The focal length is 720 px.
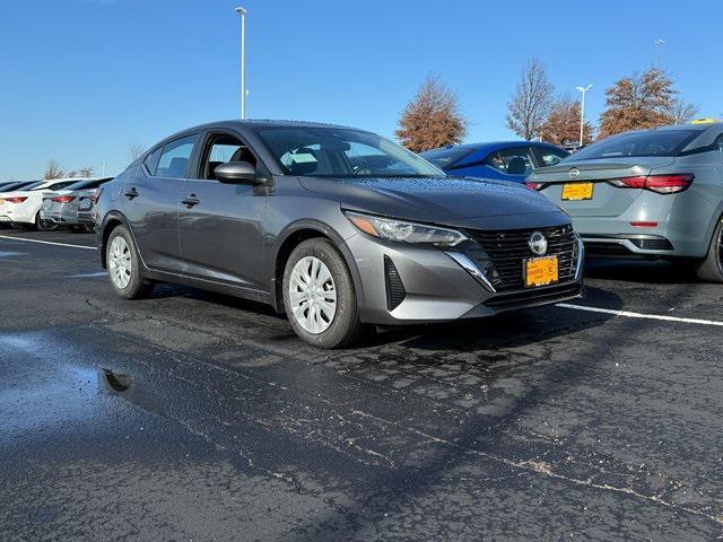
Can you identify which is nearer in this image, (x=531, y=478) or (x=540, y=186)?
(x=531, y=478)

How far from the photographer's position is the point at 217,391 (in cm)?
364

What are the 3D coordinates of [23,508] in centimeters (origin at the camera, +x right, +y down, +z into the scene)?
(-112, 79, 237)

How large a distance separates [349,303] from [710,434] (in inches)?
79.6

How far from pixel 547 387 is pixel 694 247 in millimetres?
3457

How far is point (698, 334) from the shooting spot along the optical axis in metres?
4.73

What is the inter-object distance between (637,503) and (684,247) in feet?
14.6

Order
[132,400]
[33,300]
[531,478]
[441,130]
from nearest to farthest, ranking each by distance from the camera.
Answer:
[531,478], [132,400], [33,300], [441,130]

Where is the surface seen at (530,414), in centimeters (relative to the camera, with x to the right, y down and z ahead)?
(76, 65, 322)

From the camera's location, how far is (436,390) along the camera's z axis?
3598 mm

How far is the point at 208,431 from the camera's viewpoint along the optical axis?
3.06 metres

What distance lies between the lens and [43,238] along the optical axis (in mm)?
15812

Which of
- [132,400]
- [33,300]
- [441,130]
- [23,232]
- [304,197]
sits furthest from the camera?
[441,130]

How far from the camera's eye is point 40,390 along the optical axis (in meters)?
3.69

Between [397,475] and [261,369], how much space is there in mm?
1605

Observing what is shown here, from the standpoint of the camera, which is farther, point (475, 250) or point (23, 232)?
point (23, 232)

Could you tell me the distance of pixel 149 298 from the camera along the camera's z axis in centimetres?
656

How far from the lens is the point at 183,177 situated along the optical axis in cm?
577

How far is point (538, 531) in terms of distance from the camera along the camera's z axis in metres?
2.18

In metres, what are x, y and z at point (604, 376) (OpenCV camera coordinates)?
(1.29, 0.56, 3.80)

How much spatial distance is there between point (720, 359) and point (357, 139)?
9.90 ft

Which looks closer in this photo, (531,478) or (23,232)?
(531,478)

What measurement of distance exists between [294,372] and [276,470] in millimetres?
1322
